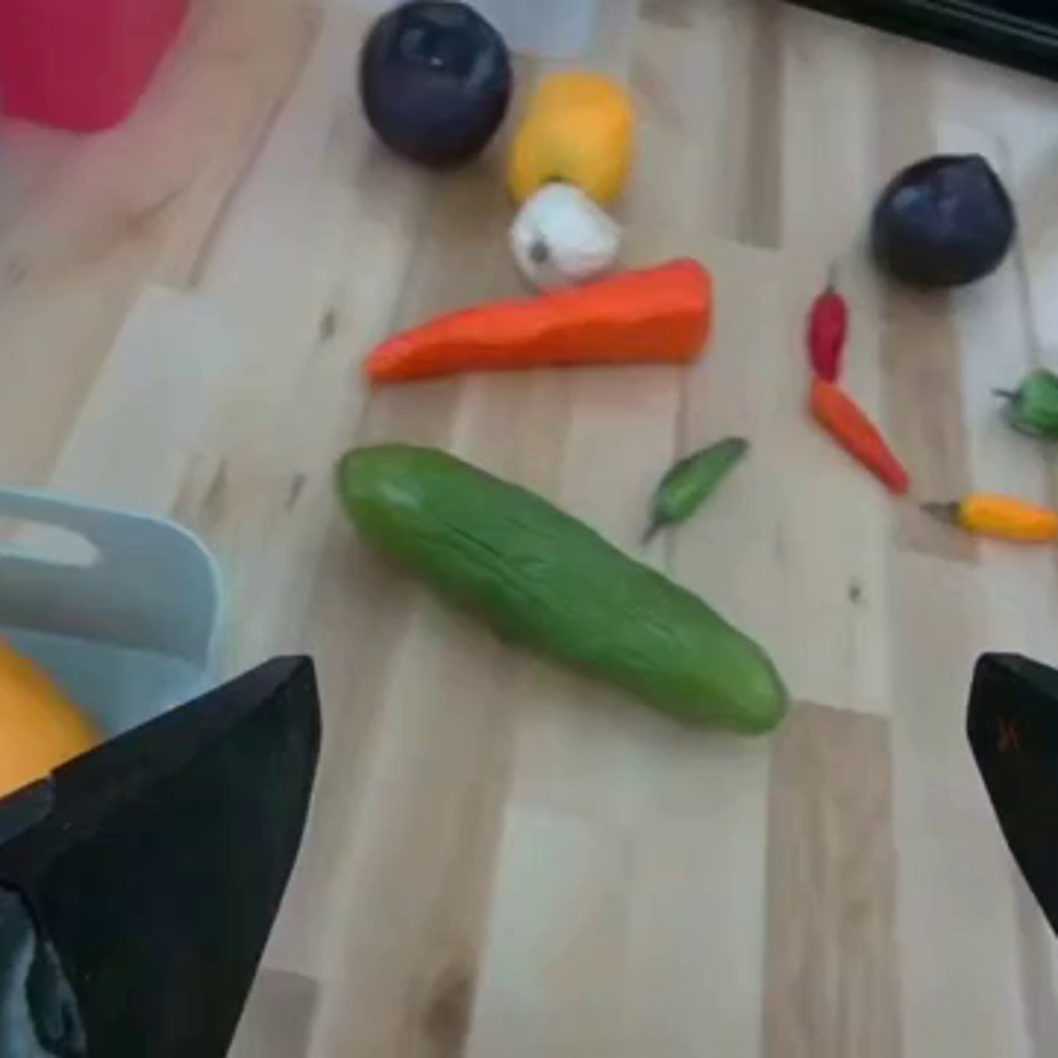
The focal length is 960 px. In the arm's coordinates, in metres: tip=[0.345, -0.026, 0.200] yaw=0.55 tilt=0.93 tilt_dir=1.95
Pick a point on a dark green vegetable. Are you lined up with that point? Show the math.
Dark green vegetable: at (697, 474)
Going straight down, the gripper lands at: (442, 968)
Offset right in the image ~ 0.084 m
Offset up in the image ~ 0.176 m
Image right, in the arm's axes = (cos(yaw), sin(yaw)) = (cos(0.55), sin(0.55)) = (0.853, 0.523)
Image up, in the arm's axes = (-sin(yaw), cos(yaw)) = (-0.523, 0.853)
Move = offset right * image right + offset up * image up = 0.084 * (0.853, 0.523) + 0.176 * (-0.523, 0.853) = (-0.020, 0.194) m
Goal = tip + move = (0.345, -0.026) + (-0.020, 0.194) = (0.325, 0.168) m
Length of the move = sqrt((-0.020)**2 + 0.194**2) = 0.195 m
Lined up (within 0.02 m)? 0.195 >= 0.02, so no
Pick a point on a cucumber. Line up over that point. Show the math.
Cucumber: at (506, 556)
Going straight down, the gripper lands at: (442, 968)
Offset right in the image ~ 0.008 m
Offset up in the image ~ 0.116 m
Image right, in the arm's axes = (cos(yaw), sin(yaw)) = (cos(0.55), sin(0.55)) = (0.853, 0.523)
Image up, in the arm's axes = (-sin(yaw), cos(yaw)) = (-0.523, 0.853)
Move = offset right * image right + offset up * image up = 0.008 * (0.853, 0.523) + 0.116 * (-0.523, 0.853) = (-0.054, 0.103) m
Goal = tip + move = (0.345, -0.026) + (-0.054, 0.103) = (0.291, 0.077) m
Length of the move = sqrt((-0.054)**2 + 0.103**2) = 0.116 m
Lined up before the move (within 0.02 m)? 0.116 >= 0.02, so no
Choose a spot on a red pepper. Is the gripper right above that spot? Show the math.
Red pepper: at (827, 327)
Going straight down, the gripper lands at: (442, 968)
Offset right in the image ~ 0.152 m
Offset up in the image ~ 0.265 m
Image right, in the arm's axes = (cos(yaw), sin(yaw)) = (cos(0.55), sin(0.55)) = (0.853, 0.523)
Image up, in the arm's axes = (-sin(yaw), cos(yaw)) = (-0.523, 0.853)
Move = offset right * image right + offset up * image up = 0.152 * (0.853, 0.523) + 0.265 * (-0.523, 0.853) = (-0.009, 0.306) m
Goal = tip + move = (0.345, -0.026) + (-0.009, 0.306) = (0.336, 0.280) m
Length of the move = sqrt((-0.009)**2 + 0.306**2) = 0.306 m
Lined up (within 0.02 m)? 0.306 >= 0.02, so no
